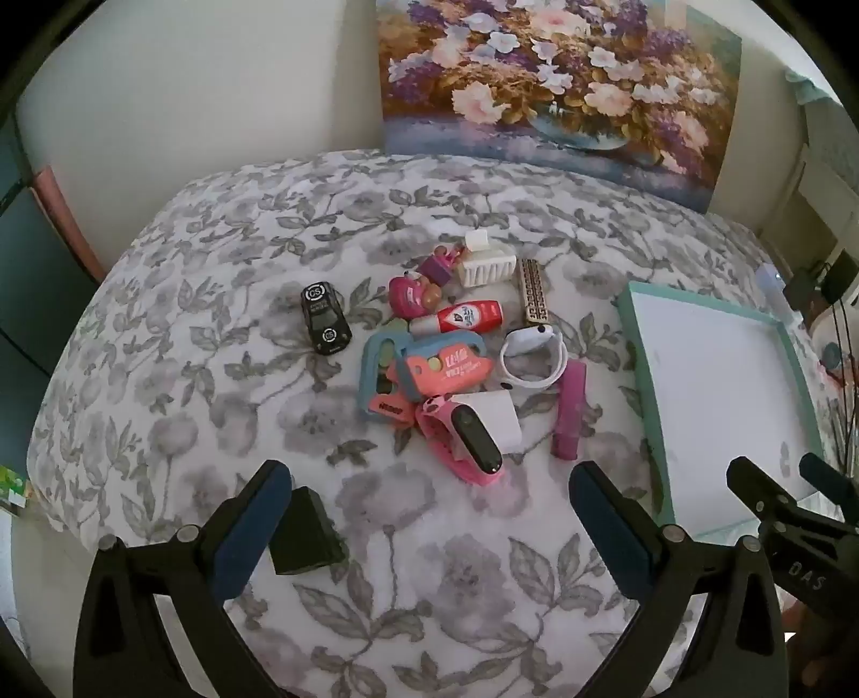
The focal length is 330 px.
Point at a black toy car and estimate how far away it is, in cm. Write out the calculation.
Pixel: (329, 331)
Edge pixels: (306, 324), (342, 312)
Size in the image = sqrt((342 - 306)**2 + (324 - 312)**2) = 38 px
Actual size ~ 3.1 cm
Distance = focal length * actual size / size in the image = 330 * 3.1 / 38 = 26.9 cm
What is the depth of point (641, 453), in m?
0.215
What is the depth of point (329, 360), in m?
0.266
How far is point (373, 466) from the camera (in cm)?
22.2
